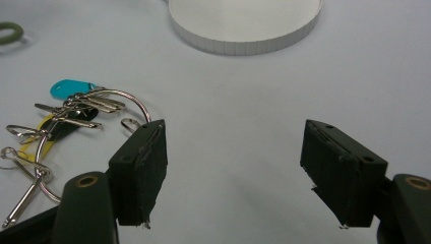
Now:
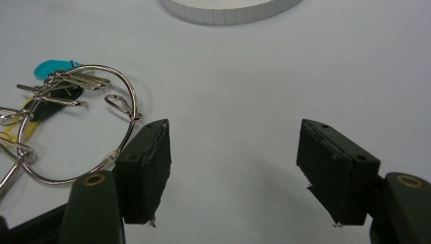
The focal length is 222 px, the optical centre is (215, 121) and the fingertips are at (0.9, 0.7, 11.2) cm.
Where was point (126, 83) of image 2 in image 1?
[141, 107]
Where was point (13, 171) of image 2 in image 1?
[31, 190]
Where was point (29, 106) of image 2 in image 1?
[48, 126]
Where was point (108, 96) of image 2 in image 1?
[124, 119]
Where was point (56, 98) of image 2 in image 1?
[73, 119]
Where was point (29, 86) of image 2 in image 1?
[48, 106]
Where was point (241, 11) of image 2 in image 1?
[250, 45]
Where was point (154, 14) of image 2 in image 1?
[166, 40]
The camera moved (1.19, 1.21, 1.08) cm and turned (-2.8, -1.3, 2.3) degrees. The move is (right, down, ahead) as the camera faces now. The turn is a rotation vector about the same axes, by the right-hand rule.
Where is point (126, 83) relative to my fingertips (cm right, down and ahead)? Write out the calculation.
In image 1: (141, 107)
Lens distortion: small
With the camera's turn undone = (141, 107) rotated by (2.8, 1.3, -2.3) degrees = (146, 99)
Parallax in x = 146 − 126 = 20 px
Pixels from centre = 146 − 215 = -69 px
Depth = (focal length × move right − pixels from centre × move ahead) ÷ parallax = (222 × 1.19 − (-69) × 1.08) ÷ 20 = (264.18 − (-74.52)) ÷ 20 = 338.7 ÷ 20 = 16.9 cm
Right of the camera = (x − centre x) × depth ÷ focal length = (126 − 215) × 16.9 ÷ 222 = -6.8 cm
Down from the camera = (y − centre y) × depth ÷ focal length = (83 − 121) × 16.9 ÷ 222 = -2.9 cm
From the fingertips = (right, down, depth) − fingertips = (-6.8, -2.9, 16.9) − (0.9, 0.7, 11.2) = (-7.7, -3.6, 5.7) cm
Is that point where the fingertips would close? no
